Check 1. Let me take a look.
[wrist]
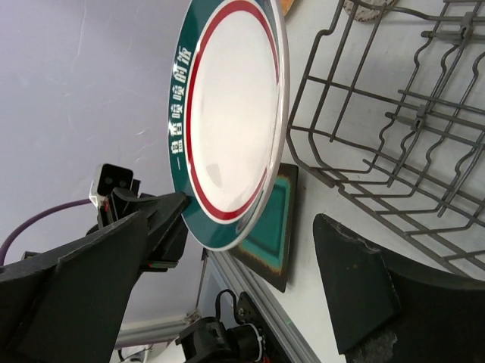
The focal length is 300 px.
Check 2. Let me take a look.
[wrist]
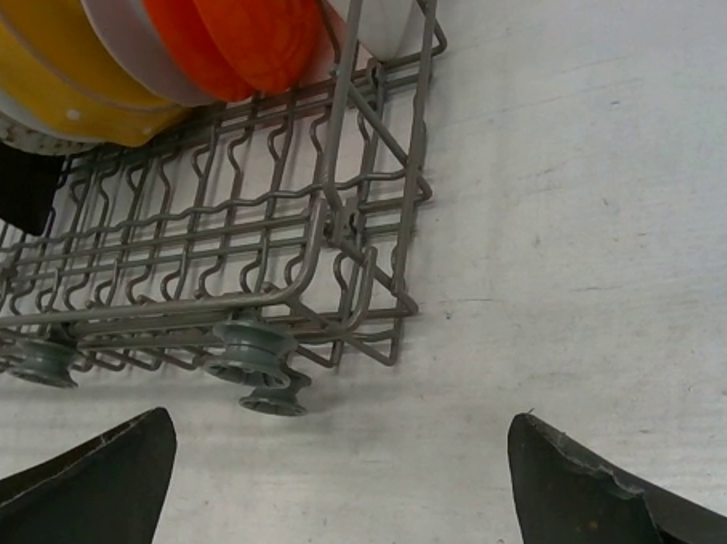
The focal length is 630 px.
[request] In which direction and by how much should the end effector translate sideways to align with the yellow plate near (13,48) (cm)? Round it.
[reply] left: 16
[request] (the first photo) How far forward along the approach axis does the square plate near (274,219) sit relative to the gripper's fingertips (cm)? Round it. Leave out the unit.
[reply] 20
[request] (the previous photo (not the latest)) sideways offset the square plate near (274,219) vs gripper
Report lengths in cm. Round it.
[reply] right: 6
